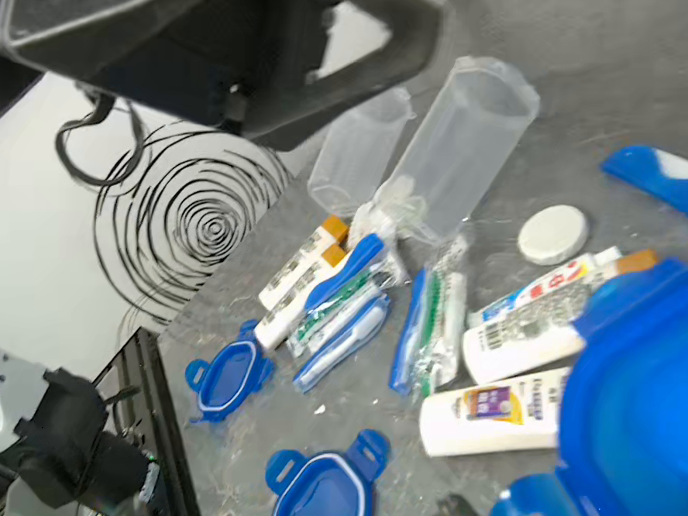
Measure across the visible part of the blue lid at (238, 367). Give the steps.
Real size: about 8.9 cm
Edges: (196, 398), (262, 350)
Size in the image = sqrt((262 - 196)^2 + (398 - 350)^2) = 82 px
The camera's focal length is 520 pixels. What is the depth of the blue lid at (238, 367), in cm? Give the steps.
Depth = focal length * real size / size in the image = 520 * 8.9 / 82 = 56.4 cm
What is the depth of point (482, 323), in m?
0.367
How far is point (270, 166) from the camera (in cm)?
82.6
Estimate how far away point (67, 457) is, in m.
0.453
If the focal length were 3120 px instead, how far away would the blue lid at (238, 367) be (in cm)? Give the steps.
Depth = focal length * real size / size in the image = 3120 * 8.9 / 82 = 338.6 cm
